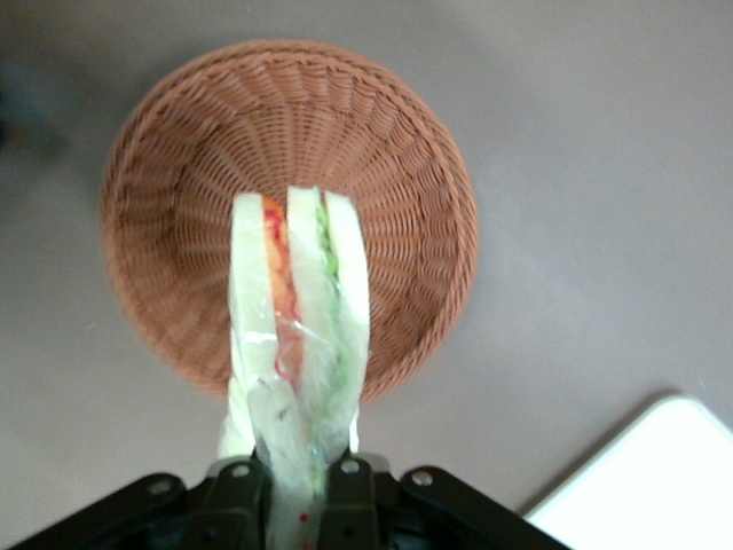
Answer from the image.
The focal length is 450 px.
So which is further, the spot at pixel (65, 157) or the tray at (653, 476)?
The tray at (653, 476).

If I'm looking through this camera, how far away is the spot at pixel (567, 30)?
35.1 cm.

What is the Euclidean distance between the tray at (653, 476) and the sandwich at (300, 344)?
48.8 cm.

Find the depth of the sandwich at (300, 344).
13.0 cm.

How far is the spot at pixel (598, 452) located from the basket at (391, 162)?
35.8 cm.

